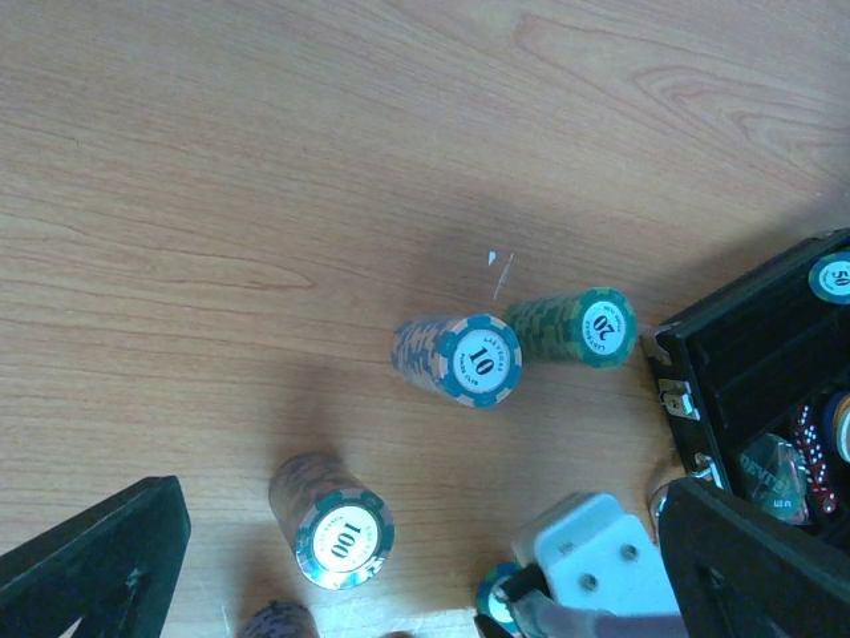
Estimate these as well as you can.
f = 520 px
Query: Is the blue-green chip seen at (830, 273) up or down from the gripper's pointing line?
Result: Down.
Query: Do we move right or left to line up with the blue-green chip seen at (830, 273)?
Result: Right.
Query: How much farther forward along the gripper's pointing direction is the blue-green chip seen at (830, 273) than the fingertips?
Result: 0.295 meters.
